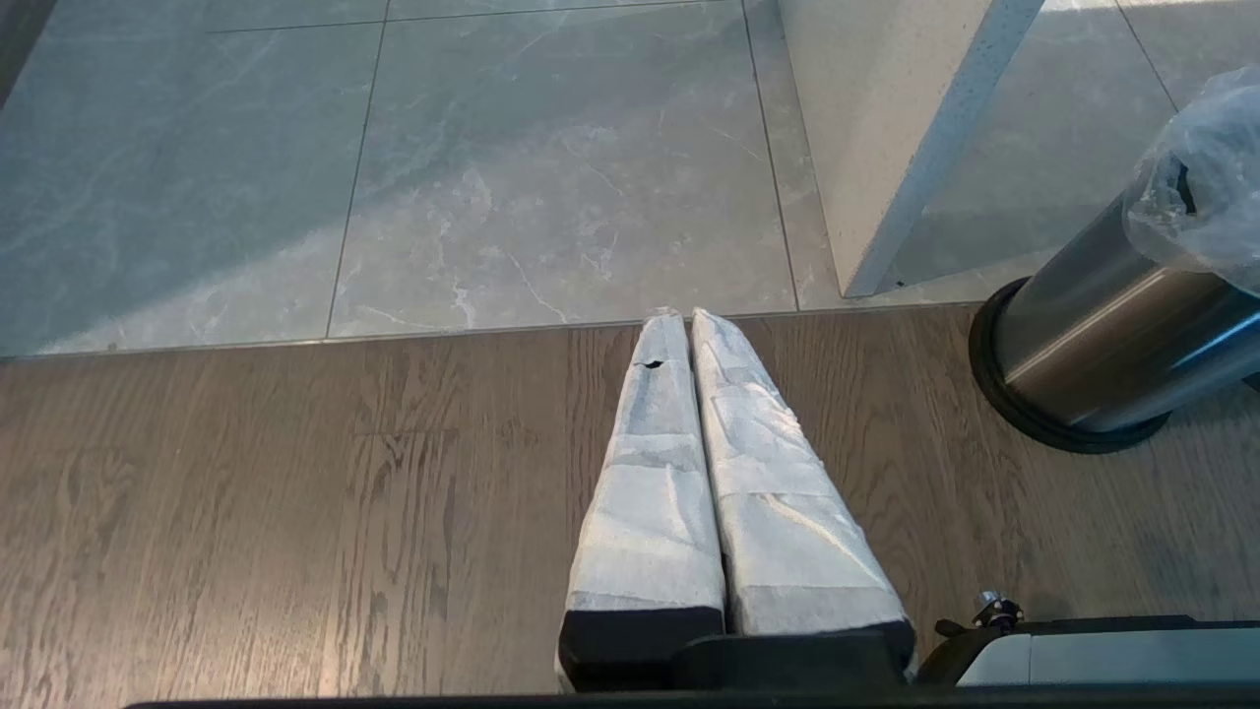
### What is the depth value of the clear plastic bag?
19.3 inches.

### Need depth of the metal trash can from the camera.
21.1 inches.

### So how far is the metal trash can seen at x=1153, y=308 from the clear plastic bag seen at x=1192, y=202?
3.6 inches.

